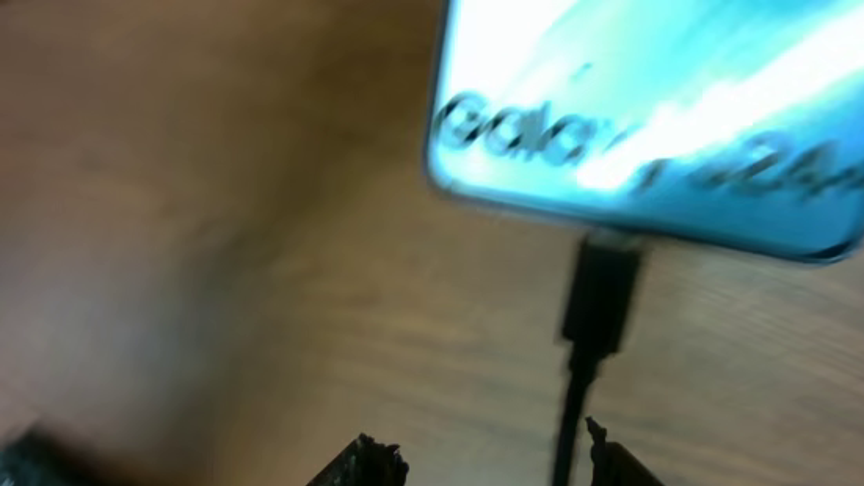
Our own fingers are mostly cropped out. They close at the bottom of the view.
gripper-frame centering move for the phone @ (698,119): 3.1 centimeters right, then 6.1 centimeters up
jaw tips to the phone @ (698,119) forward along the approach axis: 1.0 centimeters
